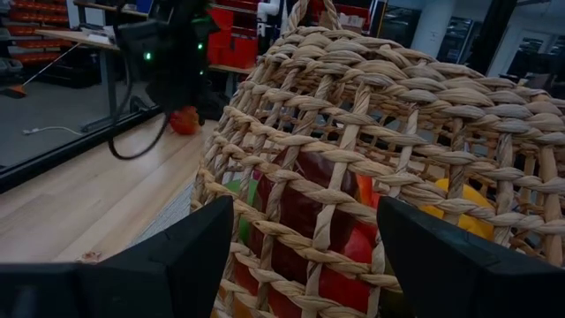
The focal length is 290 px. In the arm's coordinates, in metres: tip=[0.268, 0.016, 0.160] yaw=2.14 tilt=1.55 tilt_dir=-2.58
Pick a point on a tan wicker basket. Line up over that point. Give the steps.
Tan wicker basket: at (327, 69)
Spot straight below the gripper: below the image
Gap right in the image ≈ 0.006 m
Gap up in the image ≈ 0.076 m
Image right, in the arm's axes = (cos(yaw), sin(yaw)) = (cos(2.14), sin(2.14)) = (-0.539, 0.842)
Image up, in the arm's axes = (-sin(yaw), cos(yaw)) = (-0.842, -0.539)
Move = gap right × image right + gap up × image up = 0.006 × (-0.539, 0.842) + 0.076 × (-0.842, -0.539) = (-0.067, -0.036) m
Target = tip + move = (0.268, 0.016) + (-0.067, -0.036) = (0.201, -0.020) m
Length of the move = √((-0.067)² + (-0.036)²) = 0.076 m
Already lined up (within 0.02 m)? 0.076 ≥ 0.02, so no
